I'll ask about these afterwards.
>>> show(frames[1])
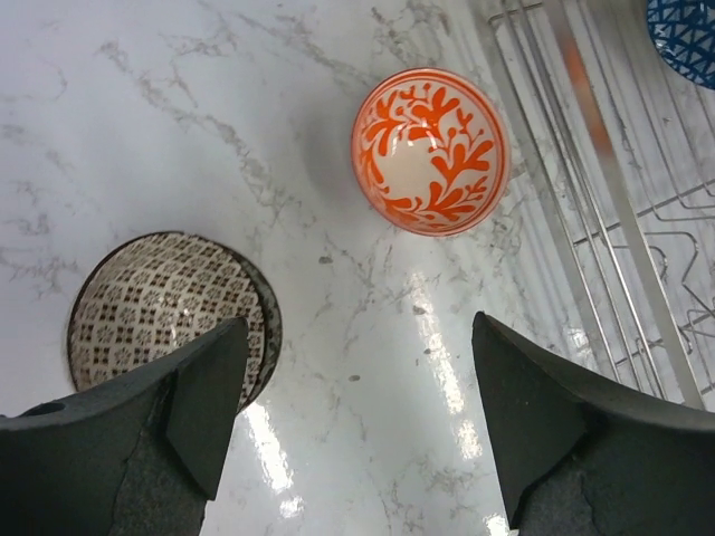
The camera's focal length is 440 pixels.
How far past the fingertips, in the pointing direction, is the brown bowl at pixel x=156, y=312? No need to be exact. 7 cm.
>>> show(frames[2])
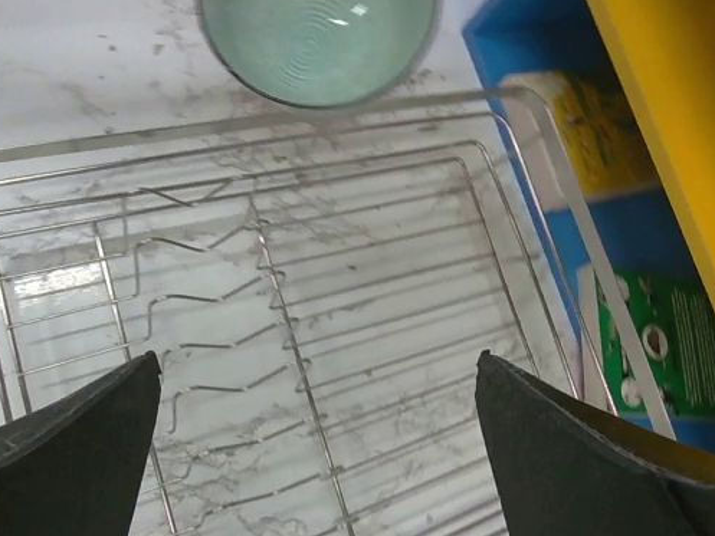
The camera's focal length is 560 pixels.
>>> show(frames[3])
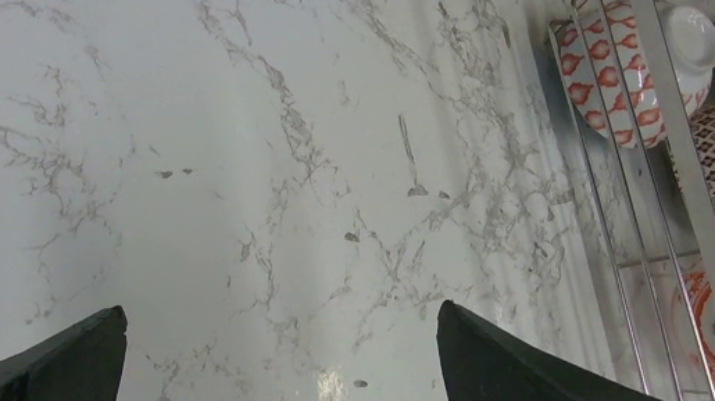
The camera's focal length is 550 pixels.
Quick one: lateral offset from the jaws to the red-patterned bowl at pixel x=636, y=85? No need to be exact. Right 24 cm.
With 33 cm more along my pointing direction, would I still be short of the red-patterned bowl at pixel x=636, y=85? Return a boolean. False
